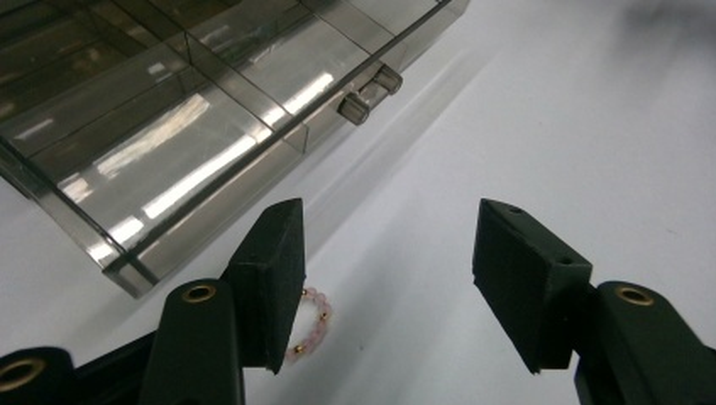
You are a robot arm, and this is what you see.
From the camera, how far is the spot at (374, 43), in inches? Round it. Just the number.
10
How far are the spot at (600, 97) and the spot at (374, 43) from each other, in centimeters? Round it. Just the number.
16
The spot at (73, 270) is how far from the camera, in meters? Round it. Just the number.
0.15
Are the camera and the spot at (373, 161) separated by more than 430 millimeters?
nope
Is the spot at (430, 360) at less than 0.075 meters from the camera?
nope
